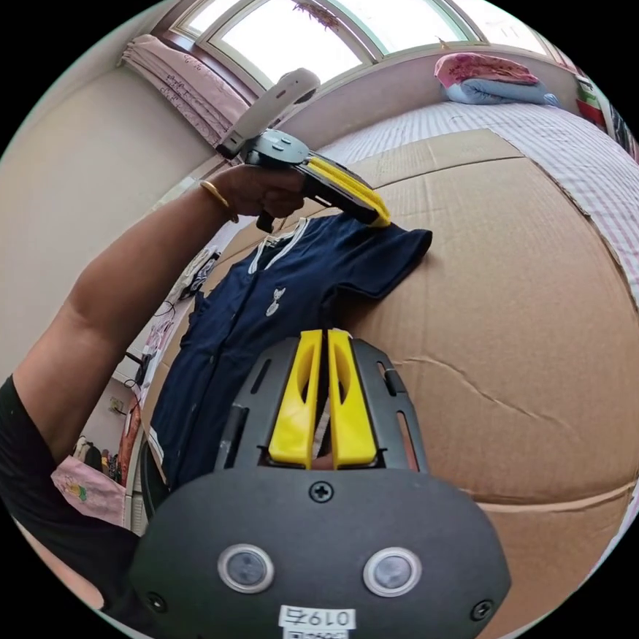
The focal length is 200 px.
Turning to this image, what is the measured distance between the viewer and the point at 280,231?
25.19 inches

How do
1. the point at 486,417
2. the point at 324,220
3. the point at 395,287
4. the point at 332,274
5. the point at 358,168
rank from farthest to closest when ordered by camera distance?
the point at 358,168 → the point at 324,220 → the point at 332,274 → the point at 395,287 → the point at 486,417

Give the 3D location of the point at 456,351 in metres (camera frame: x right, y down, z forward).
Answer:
(0.122, 0.027, 0.158)

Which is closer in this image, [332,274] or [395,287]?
[395,287]

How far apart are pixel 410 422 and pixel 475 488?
0.116 metres

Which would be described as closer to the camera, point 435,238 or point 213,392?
point 435,238

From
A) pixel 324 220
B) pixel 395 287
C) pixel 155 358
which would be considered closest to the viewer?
pixel 395 287

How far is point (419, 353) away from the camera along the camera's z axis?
0.178 metres

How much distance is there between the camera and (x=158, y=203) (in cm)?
135.4

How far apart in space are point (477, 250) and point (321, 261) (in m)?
0.244

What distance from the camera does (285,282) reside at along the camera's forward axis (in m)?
0.380

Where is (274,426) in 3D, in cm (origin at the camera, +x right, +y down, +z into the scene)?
(-1.6, 3.7, 6.5)

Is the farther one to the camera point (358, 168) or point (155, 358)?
point (155, 358)

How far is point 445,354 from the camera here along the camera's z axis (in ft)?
0.532

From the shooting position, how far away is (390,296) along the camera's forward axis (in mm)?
236

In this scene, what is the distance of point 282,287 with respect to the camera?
381 mm

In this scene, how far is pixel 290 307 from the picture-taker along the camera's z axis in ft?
1.092

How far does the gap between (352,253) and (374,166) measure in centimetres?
43.8

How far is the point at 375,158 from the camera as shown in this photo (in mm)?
558

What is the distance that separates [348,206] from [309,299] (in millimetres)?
146

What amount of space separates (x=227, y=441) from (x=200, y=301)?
2.353ft

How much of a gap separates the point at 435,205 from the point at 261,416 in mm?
370

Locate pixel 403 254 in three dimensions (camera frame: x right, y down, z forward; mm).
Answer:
(108, -85, 246)
